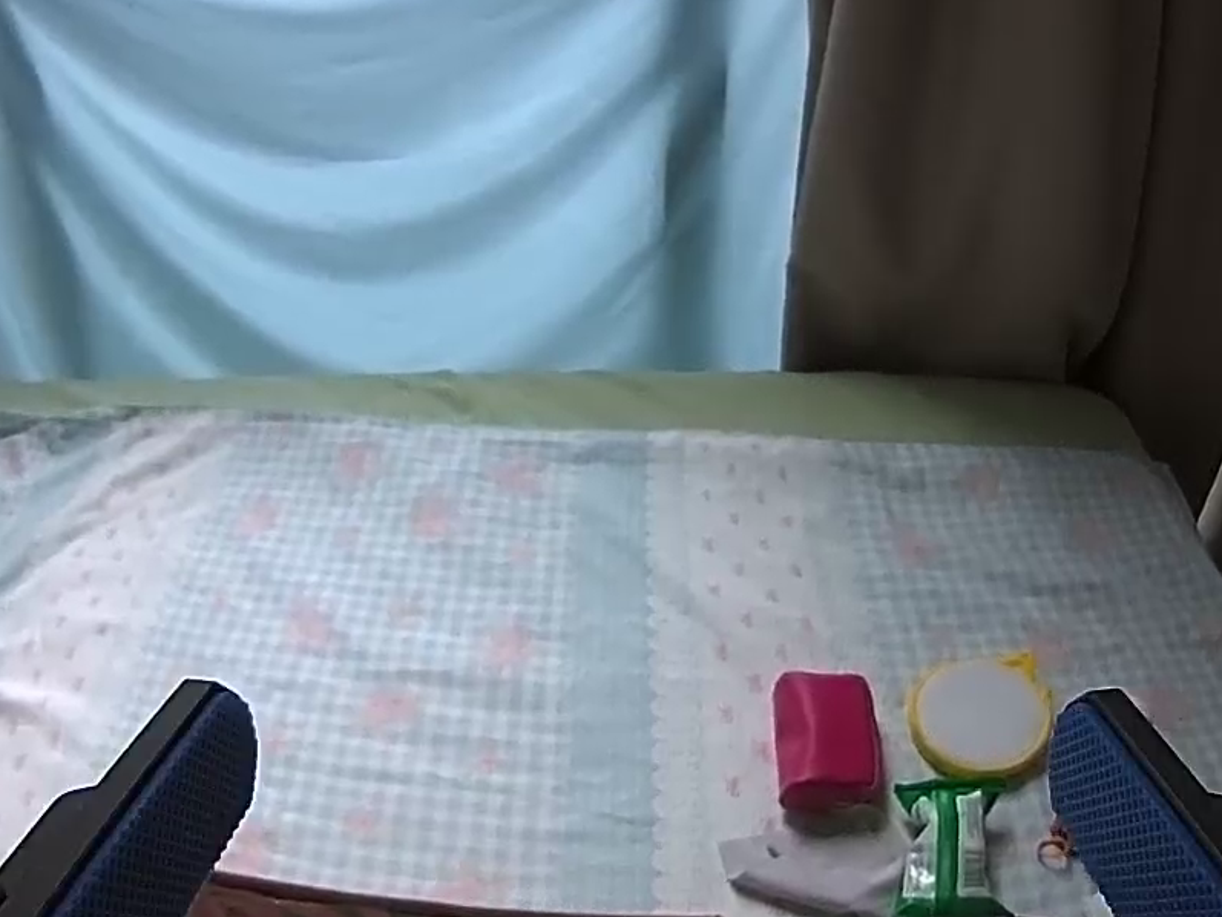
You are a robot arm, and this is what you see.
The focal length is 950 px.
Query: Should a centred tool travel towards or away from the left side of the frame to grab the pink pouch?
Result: away from
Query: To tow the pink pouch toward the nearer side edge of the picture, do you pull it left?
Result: no
